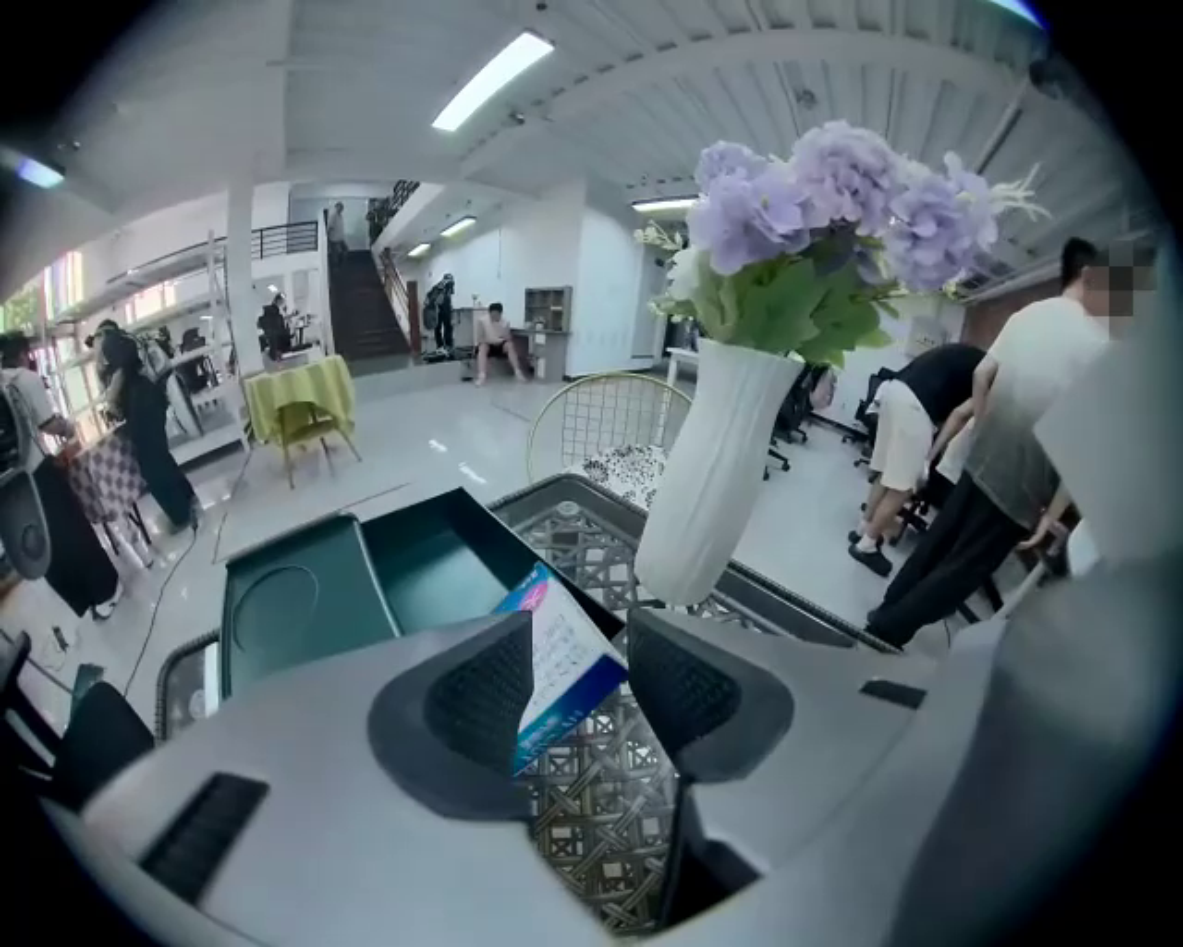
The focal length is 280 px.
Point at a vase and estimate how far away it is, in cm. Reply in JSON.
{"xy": [712, 463], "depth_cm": 18.5}
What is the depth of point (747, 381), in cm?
15.7
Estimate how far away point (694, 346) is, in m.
1.779
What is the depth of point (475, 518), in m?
0.283
